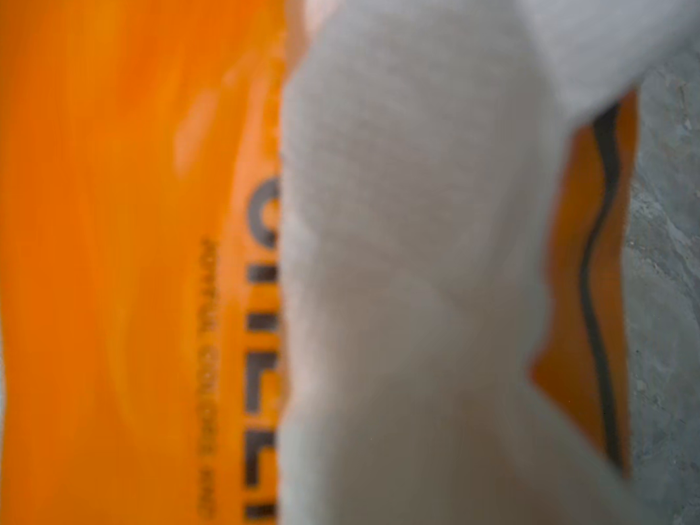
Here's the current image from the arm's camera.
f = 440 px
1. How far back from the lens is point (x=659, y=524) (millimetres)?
290 mm
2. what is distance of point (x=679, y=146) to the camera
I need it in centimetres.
33.4 cm
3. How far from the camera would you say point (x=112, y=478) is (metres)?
0.056 m
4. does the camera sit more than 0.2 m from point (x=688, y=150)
yes
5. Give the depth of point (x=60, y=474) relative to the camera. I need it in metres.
0.059 m
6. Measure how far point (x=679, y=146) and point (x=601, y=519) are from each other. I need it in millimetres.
340 mm
